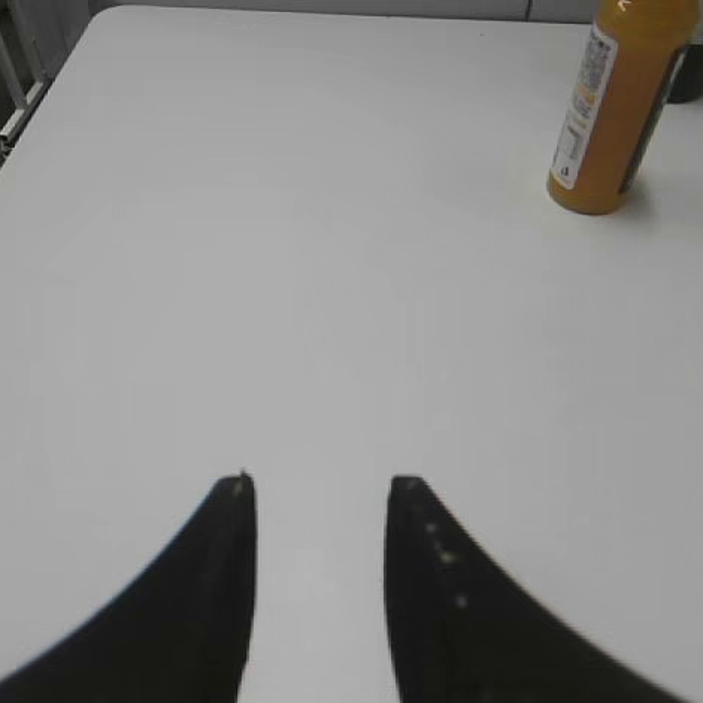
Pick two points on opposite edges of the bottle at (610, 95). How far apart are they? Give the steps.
Real size ≈ 5.1 cm
Opposite edges: (577, 82), (659, 115)
Size in pixels = √((659 − 577)² + (115 − 82)²) = 88 px
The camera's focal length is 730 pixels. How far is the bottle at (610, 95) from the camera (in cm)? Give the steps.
Distance from the camera = focal length × real size / size in pixels = 730 × 5.1 / 88 = 42.3 cm
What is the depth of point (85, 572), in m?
0.357
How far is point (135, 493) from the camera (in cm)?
38.2
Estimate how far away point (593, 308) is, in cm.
44.3
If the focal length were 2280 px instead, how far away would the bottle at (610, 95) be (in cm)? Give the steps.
Distance from the camera = focal length × real size / size in pixels = 2280 × 5.1 / 88 = 132.1 cm
